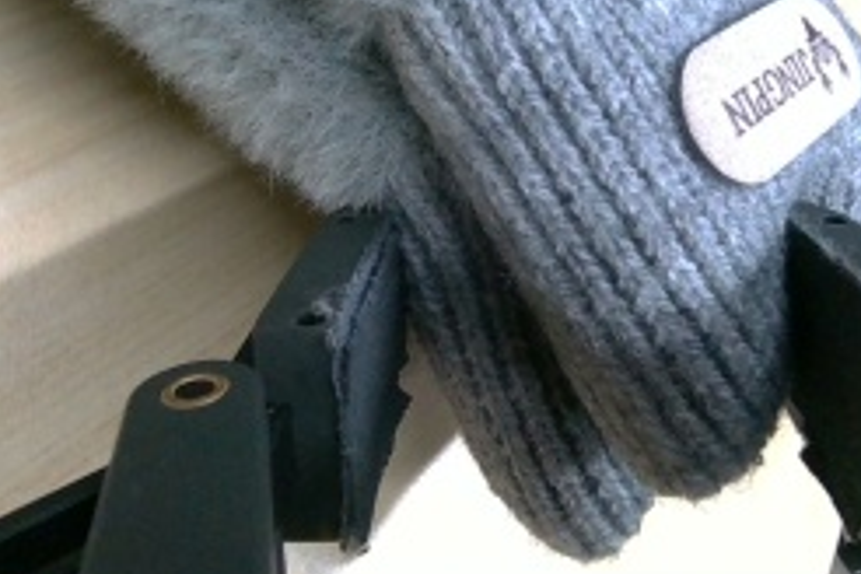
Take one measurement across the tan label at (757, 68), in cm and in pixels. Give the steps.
Actual span: about 1.8 cm
Edge pixels: (730, 24), (806, 146)
Apparent span = sqrt((806 - 730)^2 + (146 - 24)^2) = 144 px
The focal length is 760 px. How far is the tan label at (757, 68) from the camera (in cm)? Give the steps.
Depth = focal length * actual span / apparent span = 760 * 1.8 / 144 = 9.5 cm
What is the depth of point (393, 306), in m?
0.090
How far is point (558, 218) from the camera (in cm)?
8.4
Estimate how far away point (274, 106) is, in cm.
9.2
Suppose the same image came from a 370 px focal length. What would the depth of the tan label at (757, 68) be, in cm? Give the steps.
Depth = focal length * actual span / apparent span = 370 * 1.8 / 144 = 4.6 cm
